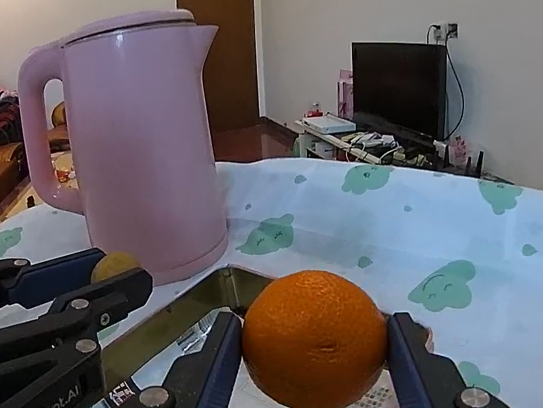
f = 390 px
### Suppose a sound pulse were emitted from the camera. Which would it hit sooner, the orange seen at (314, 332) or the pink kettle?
the orange

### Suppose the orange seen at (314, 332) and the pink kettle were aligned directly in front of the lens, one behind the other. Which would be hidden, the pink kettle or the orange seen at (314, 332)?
the pink kettle

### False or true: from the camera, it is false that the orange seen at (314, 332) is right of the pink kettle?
false

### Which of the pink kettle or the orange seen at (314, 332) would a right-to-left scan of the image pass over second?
the pink kettle

